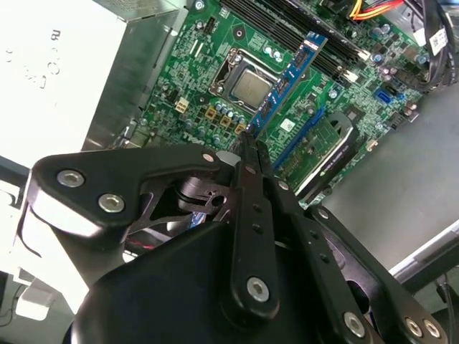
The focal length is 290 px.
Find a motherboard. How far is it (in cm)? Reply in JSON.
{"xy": [234, 46], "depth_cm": 27.4}
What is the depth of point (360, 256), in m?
0.11
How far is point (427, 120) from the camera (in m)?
0.28
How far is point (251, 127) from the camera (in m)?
0.18
